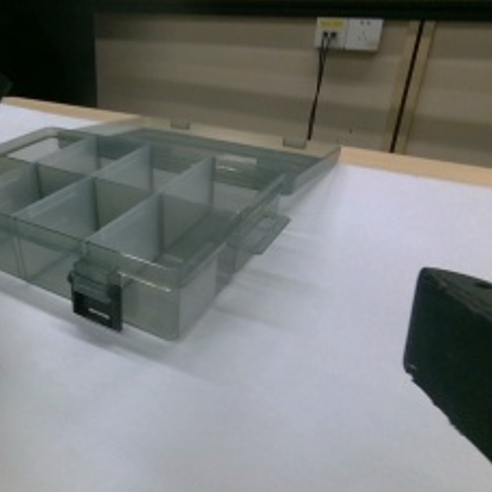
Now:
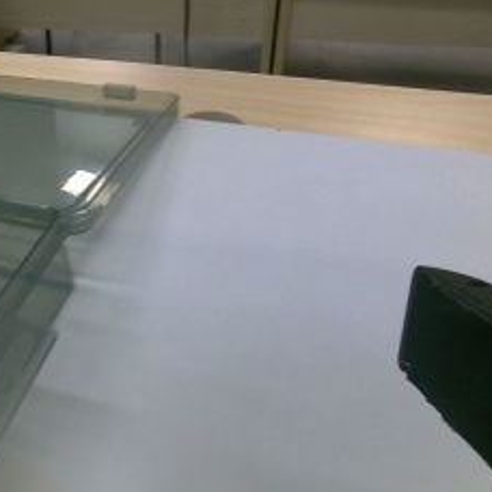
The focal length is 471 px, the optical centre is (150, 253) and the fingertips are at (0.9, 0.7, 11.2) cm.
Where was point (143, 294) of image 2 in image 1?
[323, 241]
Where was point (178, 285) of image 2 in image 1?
[348, 239]
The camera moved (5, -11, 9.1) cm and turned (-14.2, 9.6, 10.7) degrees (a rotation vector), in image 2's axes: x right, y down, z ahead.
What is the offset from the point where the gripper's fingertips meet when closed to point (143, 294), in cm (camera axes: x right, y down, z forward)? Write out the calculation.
In image 1: (323, 241)
Lens distortion: small
Without the rotation = (323, 241) rotated by (14.2, -9.6, -10.7) degrees = (228, 99)
Disparity in y = 99 - 294 = -195 px
Pixels from centre = 99 - 253 = -154 px
Depth = (focal length · move down - pixels from centre · move ahead) / disparity = (471 · (-11) - (-154) · 9.1) / (-195) = (-5181 - (-1401.4)) / (-195) = -3779.6 / (-195) = 19.4 cm
Right of the camera = (x - centre x) · depth / focal length = (143 - 150) · 19.4 / 471 = -0.3 cm
Down from the camera = (y - centre y) · depth / focal length = (294 - 253) · 19.4 / 471 = 1.7 cm
From the fingertips = (right, down, depth) - fingertips = (-0.3, 1.7, 19.4) - (0.9, 0.7, 11.2) = (-1.2, 1.0, 8.2) cm
Between the fingers? no
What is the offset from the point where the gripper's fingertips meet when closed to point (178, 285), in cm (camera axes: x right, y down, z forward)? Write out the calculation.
In image 1: (348, 239)
Lens distortion: small
Without the rotation = (348, 239) rotated by (14.2, -9.6, -10.7) degrees = (251, 94)
Disparity in y = 94 - 285 = -191 px
Pixels from centre = 94 - 253 = -159 px
Depth = (focal length · move down - pixels from centre · move ahead) / disparity = (471 · (-11) - (-159) · 9.1) / (-191) = (-5181 - (-1446.9)) / (-191) = -3734.1 / (-191) = 19.6 cm
Right of the camera = (x - centre x) · depth / focal length = (178 - 150) · 19.6 / 471 = 1.2 cm
Down from the camera = (y - centre y) · depth / focal length = (285 - 253) · 19.6 / 471 = 1.3 cm
From the fingertips = (right, down, depth) - fingertips = (1.2, 1.3, 19.6) - (0.9, 0.7, 11.2) = (0.3, 0.6, 8.4) cm
Between the fingers? no
